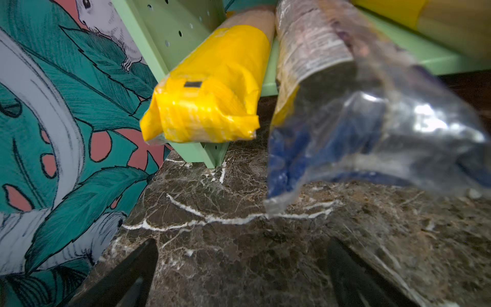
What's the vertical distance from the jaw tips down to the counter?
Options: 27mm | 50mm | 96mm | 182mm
96mm

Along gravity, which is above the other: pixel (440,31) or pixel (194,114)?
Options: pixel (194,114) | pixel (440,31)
pixel (194,114)

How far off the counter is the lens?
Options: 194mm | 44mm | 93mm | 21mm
194mm

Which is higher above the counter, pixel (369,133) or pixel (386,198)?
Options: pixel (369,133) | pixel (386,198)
pixel (369,133)

